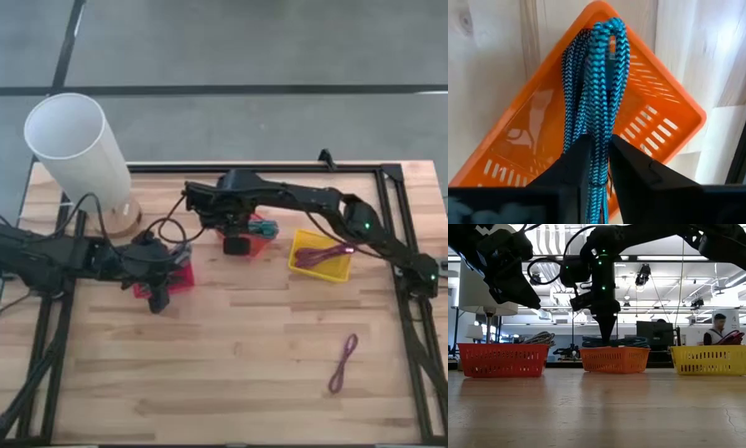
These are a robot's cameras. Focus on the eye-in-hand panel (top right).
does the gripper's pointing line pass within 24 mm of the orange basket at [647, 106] no
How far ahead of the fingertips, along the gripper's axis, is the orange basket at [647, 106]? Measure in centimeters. around 7.6 cm
